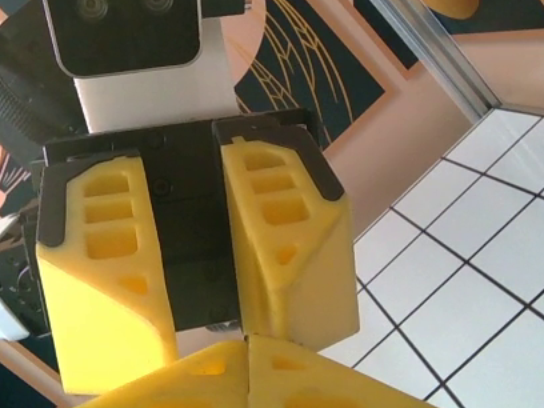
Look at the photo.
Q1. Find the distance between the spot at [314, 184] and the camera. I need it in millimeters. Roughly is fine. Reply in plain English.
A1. About 130 millimetres from the camera.

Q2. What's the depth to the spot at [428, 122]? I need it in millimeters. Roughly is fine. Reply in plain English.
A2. It's about 803 millimetres away.

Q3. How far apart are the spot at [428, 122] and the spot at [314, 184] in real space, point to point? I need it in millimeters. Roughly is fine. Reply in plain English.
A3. They're about 720 millimetres apart.

